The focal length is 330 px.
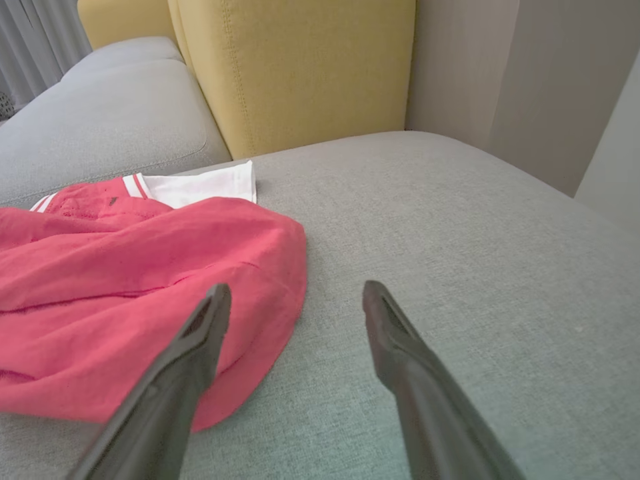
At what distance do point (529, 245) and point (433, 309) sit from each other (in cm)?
10.2

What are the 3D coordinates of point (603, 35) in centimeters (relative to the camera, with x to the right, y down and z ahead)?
(37.8, -27.3, 47.0)

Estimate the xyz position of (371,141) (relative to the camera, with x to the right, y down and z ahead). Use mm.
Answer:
(67, -128, 450)

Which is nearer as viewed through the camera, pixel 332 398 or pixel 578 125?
pixel 332 398

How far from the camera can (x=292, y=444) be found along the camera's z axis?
0.487ft

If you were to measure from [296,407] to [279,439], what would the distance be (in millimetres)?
17

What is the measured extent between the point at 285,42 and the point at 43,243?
0.41 meters

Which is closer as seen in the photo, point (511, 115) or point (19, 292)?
point (19, 292)

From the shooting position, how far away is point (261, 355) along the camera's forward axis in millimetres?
174

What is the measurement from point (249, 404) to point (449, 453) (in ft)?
0.42

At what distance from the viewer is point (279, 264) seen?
0.20m

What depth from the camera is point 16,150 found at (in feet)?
1.85

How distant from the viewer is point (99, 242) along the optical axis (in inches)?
7.19

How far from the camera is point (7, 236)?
0.20 meters

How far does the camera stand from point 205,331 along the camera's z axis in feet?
0.27

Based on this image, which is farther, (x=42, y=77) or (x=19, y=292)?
(x=42, y=77)

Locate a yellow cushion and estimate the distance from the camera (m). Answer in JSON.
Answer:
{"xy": [298, 66], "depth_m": 0.487}

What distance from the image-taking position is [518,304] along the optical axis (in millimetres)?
209
